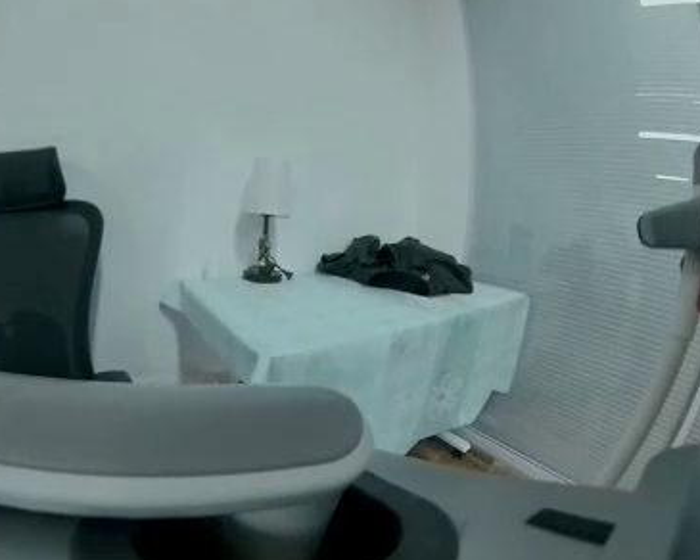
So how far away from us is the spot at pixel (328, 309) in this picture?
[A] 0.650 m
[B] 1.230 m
A
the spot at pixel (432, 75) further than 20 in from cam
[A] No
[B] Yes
B
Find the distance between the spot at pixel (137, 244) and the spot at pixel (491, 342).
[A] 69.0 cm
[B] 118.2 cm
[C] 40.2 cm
B
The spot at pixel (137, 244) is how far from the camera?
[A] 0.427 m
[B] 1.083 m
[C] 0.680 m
C
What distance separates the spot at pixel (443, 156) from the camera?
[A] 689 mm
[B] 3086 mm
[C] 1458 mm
C
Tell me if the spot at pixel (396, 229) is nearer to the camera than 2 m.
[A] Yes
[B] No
A
